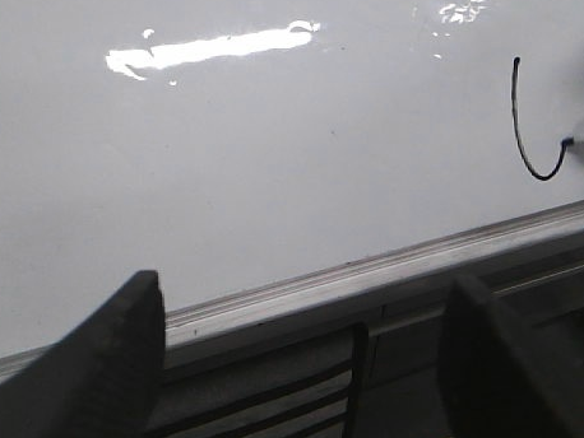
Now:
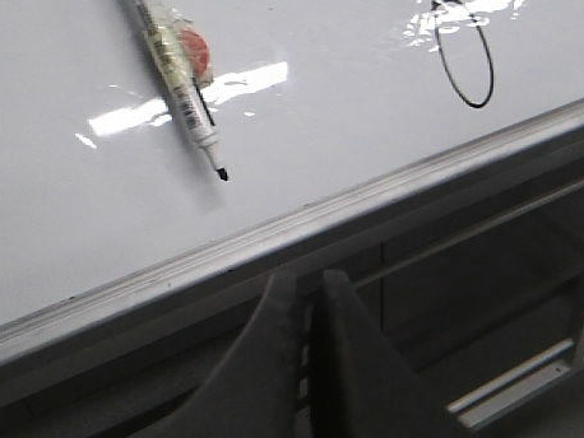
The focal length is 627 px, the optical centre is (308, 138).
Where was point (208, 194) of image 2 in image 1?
[249, 241]
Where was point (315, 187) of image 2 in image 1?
[360, 245]
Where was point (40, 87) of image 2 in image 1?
[91, 110]
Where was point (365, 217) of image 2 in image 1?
[407, 282]
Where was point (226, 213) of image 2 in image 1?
[265, 263]
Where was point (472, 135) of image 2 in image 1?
[531, 208]
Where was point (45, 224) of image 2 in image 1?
[77, 256]
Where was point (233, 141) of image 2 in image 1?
[284, 189]
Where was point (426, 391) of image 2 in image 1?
on the gripper
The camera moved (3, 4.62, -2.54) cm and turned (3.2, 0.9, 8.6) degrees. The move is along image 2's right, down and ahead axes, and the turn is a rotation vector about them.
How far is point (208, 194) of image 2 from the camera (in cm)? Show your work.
Same point in image 1: (249, 241)
Lens distortion: small
Without the rotation = (249, 241) rotated by (-3.2, -0.9, -8.6) degrees = (257, 286)
Disparity in y = 286 - 194 = 92 px
Pixels from centre = 286 - 138 = 148 px
Depth = (focal length · move down - pixels from centre · move ahead) / disparity = (627 · 4.62 - 148 · (-2.54)) / 92 = (2896.74 - (-375.92)) / 92 = 3272.66 / 92 = 35.6 cm
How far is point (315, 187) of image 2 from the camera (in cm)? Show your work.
Same point in image 1: (360, 245)
Lens distortion: small
Without the rotation = (360, 245) rotated by (-3.2, -0.9, -8.6) degrees = (369, 273)
Disparity in y = 273 - 187 = 86 px
Pixels from centre = 273 - 138 = 135 px
Depth = (focal length · move down - pixels from centre · move ahead) / disparity = (627 · 4.62 - 135 · (-2.54)) / 86 = (2896.74 - (-342.9)) / 86 = 3239.64 / 86 = 37.7 cm
